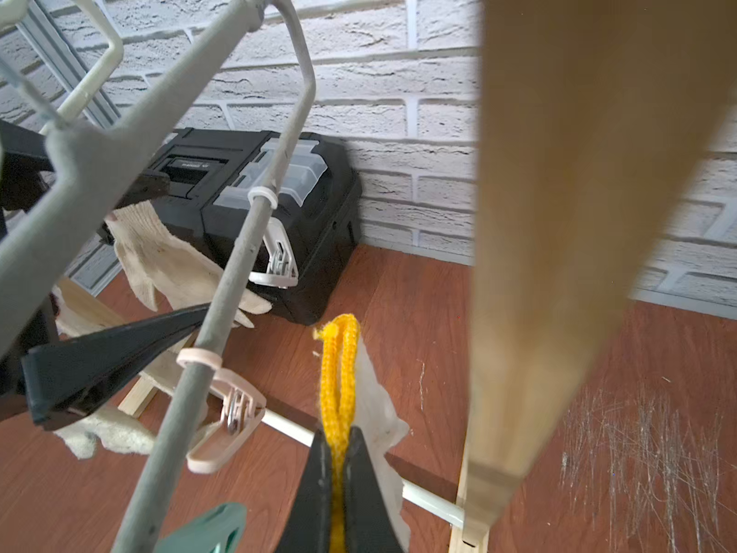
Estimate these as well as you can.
Give me the range from the camera to the spot at pixel (677,356).
=> 36.1 centimeters
Compare the depth of the spot at pixel (51,480) and the spot at pixel (364,452); which is closer to the camera?
=> the spot at pixel (364,452)
Along the viewing direction, how far away is the spot at pixel (62,55)?
=> 47.9 centimeters
Length of the straight line joining the spot at pixel (51,480) and the spot at pixel (364,452)?
=> 52.6 centimeters
